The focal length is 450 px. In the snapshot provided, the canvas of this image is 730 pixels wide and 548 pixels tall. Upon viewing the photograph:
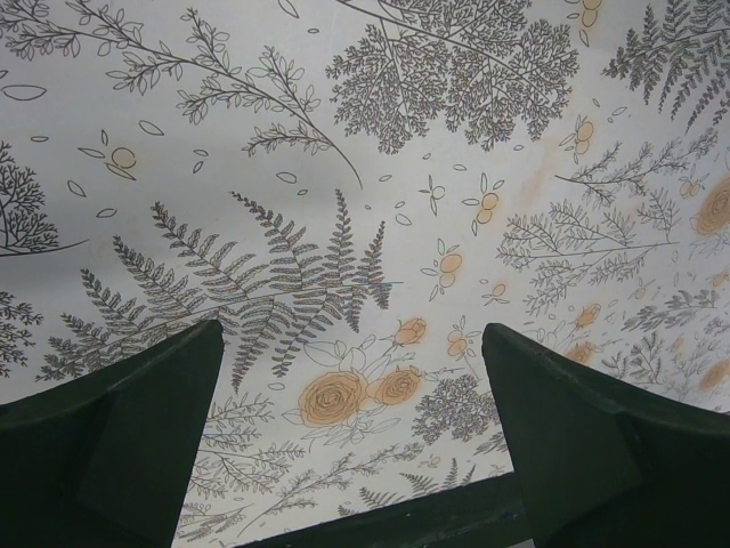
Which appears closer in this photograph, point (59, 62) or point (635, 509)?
point (635, 509)

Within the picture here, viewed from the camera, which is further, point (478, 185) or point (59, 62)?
point (478, 185)

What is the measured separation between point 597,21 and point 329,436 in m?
0.251

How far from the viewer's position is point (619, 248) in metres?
0.281

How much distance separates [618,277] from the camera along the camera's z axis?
0.296 metres

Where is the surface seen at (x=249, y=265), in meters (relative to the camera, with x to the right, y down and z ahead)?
(-0.046, -0.005, 0.192)

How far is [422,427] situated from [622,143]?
205 millimetres

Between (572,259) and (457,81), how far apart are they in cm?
14.0

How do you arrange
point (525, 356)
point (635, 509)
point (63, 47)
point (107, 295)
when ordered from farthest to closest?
1. point (107, 295)
2. point (63, 47)
3. point (525, 356)
4. point (635, 509)

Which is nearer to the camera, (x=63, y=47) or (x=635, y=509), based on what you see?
(x=635, y=509)

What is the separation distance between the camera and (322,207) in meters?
0.192

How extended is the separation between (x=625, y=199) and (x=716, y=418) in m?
0.226

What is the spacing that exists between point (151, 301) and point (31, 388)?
0.199 ft

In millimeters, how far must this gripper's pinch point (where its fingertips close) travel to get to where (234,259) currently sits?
68

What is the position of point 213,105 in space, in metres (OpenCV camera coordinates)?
(-0.050, -0.061, 0.157)

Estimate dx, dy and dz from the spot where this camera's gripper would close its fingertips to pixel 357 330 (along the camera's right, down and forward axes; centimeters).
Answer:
(0.2, 0.9, 8.3)

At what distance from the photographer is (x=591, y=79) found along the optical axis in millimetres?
212

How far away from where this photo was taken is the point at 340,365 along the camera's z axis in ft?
0.786

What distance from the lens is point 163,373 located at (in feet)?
0.346

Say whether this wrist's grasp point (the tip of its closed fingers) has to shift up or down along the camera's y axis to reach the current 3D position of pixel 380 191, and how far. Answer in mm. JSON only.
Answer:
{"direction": "up", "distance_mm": 56}

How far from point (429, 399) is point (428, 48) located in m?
0.199

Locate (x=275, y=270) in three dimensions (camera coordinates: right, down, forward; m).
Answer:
(-0.035, -0.004, 0.197)

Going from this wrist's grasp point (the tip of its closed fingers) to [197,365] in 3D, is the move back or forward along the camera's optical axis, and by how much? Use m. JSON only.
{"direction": "back", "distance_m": 0.021}

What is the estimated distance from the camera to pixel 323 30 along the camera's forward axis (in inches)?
6.24

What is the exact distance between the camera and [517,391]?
11.9 centimetres

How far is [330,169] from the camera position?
0.605 ft

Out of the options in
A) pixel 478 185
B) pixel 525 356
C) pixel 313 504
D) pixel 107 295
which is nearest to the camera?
pixel 525 356
